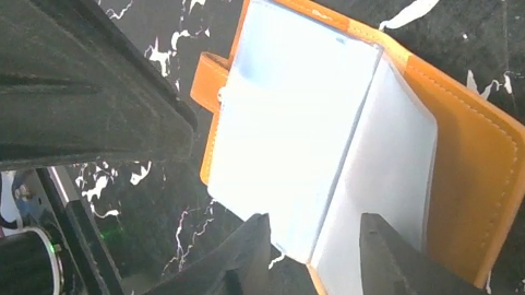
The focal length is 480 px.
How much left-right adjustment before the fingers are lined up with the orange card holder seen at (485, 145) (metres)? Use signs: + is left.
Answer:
-0.052
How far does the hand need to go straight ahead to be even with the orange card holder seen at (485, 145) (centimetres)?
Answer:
1.3
